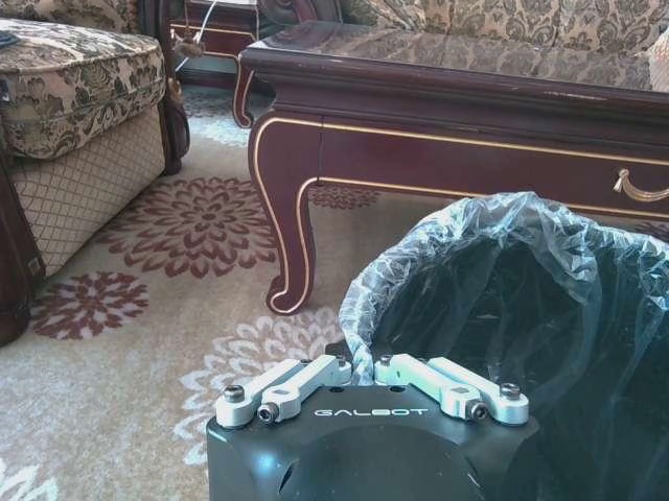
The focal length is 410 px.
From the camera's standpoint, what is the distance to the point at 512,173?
0.683m

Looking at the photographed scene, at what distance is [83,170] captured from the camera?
34.87 inches

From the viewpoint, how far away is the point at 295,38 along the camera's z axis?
2.490 feet

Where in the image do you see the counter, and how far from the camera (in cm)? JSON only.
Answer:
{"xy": [283, 218], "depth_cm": 75.4}

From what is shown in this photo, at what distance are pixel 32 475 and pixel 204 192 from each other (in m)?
0.920

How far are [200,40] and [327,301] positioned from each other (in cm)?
136.6

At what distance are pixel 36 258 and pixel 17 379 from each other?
8.94 inches

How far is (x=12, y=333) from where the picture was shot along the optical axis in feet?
2.390

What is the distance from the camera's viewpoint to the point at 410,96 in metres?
0.615

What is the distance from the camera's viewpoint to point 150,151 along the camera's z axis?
119.7 cm

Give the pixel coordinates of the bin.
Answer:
(502,313)

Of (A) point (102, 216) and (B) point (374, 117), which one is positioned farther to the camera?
(A) point (102, 216)

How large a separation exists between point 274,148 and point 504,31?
1873 mm

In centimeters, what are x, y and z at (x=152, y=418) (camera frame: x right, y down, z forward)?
(-29.0, 25.4, 64.2)

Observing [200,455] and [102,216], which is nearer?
[200,455]

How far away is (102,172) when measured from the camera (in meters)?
0.966

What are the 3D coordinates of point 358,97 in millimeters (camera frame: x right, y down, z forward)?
(32, -241, 623)

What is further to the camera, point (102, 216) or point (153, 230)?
point (153, 230)

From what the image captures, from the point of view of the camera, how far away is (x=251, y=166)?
70.0 cm
